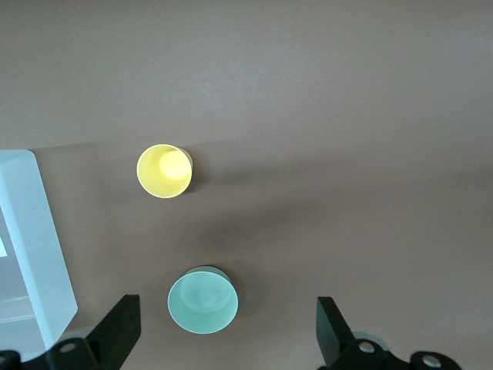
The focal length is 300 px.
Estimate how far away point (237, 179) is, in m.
0.511
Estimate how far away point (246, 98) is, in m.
0.483
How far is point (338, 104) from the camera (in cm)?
48.1
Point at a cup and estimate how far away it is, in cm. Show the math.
Pixel: (164, 172)
Endpoints: (136, 171), (192, 171)
Size in the image = 192 - 136 = 56 px
Real size ≈ 8.4 cm
Distance = focal length × real size / size in the image = 300 × 8.4 / 56 = 45.0 cm
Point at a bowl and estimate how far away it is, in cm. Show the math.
Pixel: (201, 300)
Endpoints: (176, 323), (230, 281)
Size in the image = √((230 - 176)² + (323 - 281)²) = 68 px
Real size ≈ 11.4 cm
Distance = focal length × real size / size in the image = 300 × 11.4 / 68 = 50.3 cm
